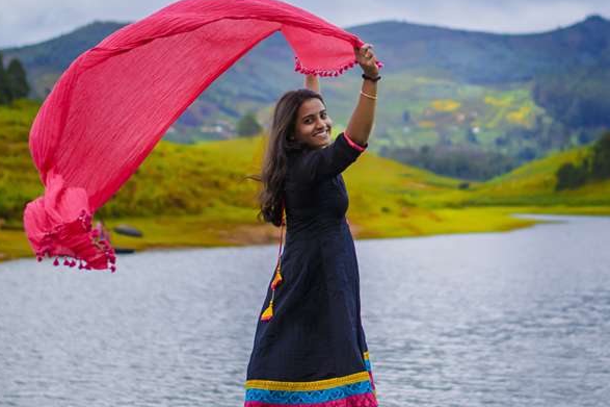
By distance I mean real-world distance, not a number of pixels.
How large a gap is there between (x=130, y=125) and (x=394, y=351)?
1973 cm

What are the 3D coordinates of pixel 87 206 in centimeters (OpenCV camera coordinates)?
(-131, 2, 664)

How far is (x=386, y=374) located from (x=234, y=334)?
7.68 m

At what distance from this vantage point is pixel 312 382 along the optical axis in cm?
684

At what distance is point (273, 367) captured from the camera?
694cm

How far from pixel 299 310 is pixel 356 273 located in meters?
0.44

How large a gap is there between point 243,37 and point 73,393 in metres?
15.0

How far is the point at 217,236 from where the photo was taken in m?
71.0

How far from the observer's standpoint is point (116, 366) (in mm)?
24100

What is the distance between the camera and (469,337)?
28.3 meters

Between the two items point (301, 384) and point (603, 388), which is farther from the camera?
point (603, 388)

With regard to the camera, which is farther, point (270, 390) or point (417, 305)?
point (417, 305)

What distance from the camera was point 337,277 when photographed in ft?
22.6

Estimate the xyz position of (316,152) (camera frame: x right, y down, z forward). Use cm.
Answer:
(8, -33, 681)

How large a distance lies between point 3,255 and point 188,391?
123ft

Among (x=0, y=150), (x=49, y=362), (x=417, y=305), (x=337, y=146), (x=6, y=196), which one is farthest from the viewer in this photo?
(x=0, y=150)

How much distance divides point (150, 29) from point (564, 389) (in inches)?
619

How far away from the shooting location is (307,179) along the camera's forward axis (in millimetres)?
6842

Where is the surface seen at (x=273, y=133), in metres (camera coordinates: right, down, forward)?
(-0.20, -0.46, 7.03)

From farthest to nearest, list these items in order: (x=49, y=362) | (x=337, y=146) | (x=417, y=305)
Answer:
1. (x=417, y=305)
2. (x=49, y=362)
3. (x=337, y=146)

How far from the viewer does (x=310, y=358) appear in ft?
22.5

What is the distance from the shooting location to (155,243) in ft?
217

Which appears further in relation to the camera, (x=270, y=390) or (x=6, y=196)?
(x=6, y=196)
